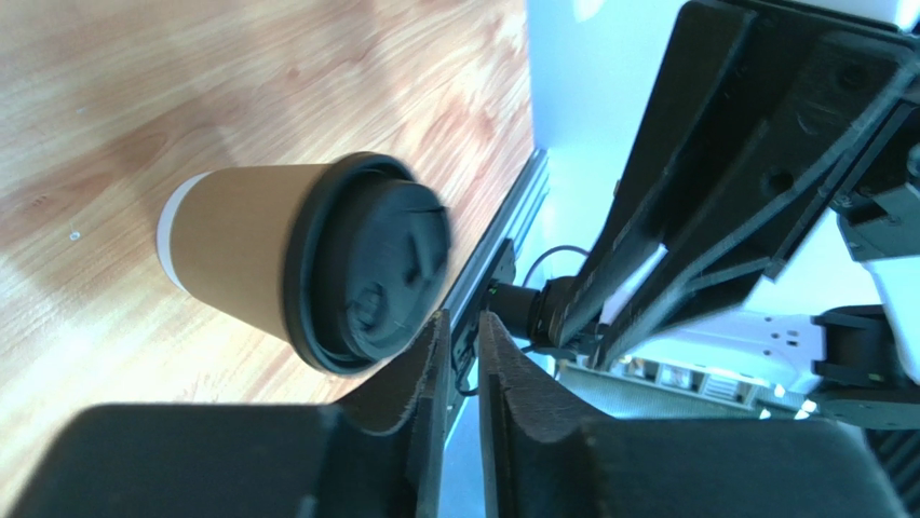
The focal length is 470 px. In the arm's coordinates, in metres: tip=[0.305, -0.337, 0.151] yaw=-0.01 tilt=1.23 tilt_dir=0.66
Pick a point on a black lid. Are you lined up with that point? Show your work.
Black lid: at (371, 237)
Going straight down, the gripper lands at: (365, 302)
Error right in the image ≈ 0.003 m
Error up in the image ≈ 0.022 m
Image right, in the arm's axes = (cos(yaw), sin(yaw)) = (cos(-0.01), sin(-0.01)) = (1.000, -0.010)
Image up, in the arm's axes = (-sin(yaw), cos(yaw)) = (0.010, 1.000)
Move = error right × image right + error up × image up = 0.003 × (1.000, -0.010) + 0.022 × (0.010, 1.000) = (0.003, 0.022) m
Goal = tip + move = (0.305, -0.337) + (0.003, 0.022) = (0.308, -0.315) m
Length of the move = √(0.003² + 0.022²) = 0.022 m
Lined up (within 0.02 m)? 0.022 ≥ 0.02, so no
